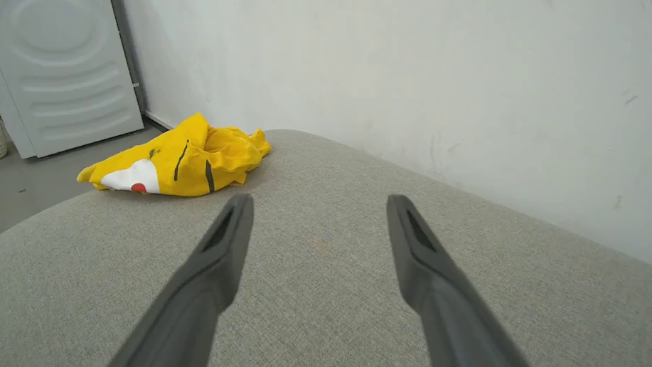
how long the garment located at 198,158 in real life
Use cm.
23.5
